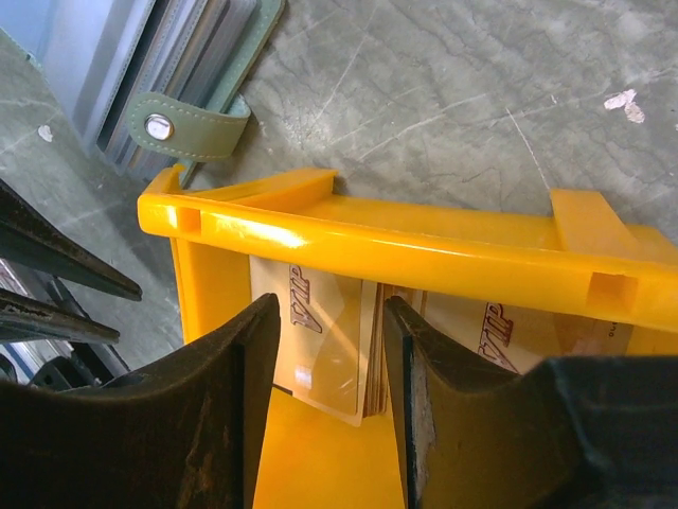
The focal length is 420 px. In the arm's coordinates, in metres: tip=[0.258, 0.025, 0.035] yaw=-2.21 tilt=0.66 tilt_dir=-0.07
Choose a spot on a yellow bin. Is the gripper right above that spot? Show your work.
Yellow bin: at (575, 262)
Going straight down, the gripper lands at: (346, 290)
Gap right in the image ≈ 0.065 m
Gap up in the image ≈ 0.041 m
Image right, in the arm's axes = (cos(yaw), sin(yaw)) = (cos(-2.21), sin(-2.21)) = (-0.597, -0.803)
Image up, in the arm's axes = (-sin(yaw), cos(yaw)) = (0.803, -0.597)
Move = gap right * image right + gap up * image up = 0.065 * (-0.597, -0.803) + 0.041 * (0.803, -0.597) = (-0.006, -0.077) m
New position = tip + move = (0.258, 0.025) + (-0.006, -0.077) = (0.252, -0.052) m
Distance to move = sqrt((-0.006)^2 + (-0.077)^2) = 0.077 m
Lined up (within 0.02 m)? 0.077 >= 0.02, so no
